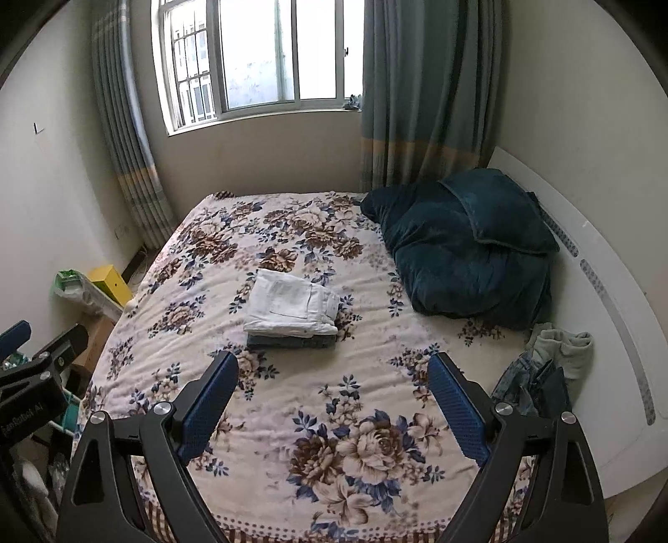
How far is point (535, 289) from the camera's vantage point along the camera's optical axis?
2.833ft

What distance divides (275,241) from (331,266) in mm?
385

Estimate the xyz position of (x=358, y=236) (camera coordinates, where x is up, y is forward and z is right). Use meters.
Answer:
(0.281, 1.362, 0.118)

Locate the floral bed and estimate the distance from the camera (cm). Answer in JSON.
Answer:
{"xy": [312, 409], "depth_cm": 71.6}

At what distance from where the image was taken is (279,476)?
0.57 meters

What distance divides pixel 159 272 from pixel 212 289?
47.4cm

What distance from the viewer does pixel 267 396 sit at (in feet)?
2.41

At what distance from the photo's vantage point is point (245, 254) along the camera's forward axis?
1276 mm

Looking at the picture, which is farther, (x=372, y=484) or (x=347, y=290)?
(x=347, y=290)

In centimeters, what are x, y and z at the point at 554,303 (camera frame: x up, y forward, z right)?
(-7.4, 88.5, 104.9)

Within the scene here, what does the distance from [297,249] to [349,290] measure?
39.0cm

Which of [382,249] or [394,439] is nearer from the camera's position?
[394,439]

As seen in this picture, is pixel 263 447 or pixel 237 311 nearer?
pixel 263 447

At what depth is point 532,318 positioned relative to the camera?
0.89 m

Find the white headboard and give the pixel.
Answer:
[605,292]

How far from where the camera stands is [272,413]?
696 mm

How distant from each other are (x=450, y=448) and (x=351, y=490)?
1.114ft

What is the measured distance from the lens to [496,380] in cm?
79.5

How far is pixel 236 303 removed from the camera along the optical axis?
1030 mm
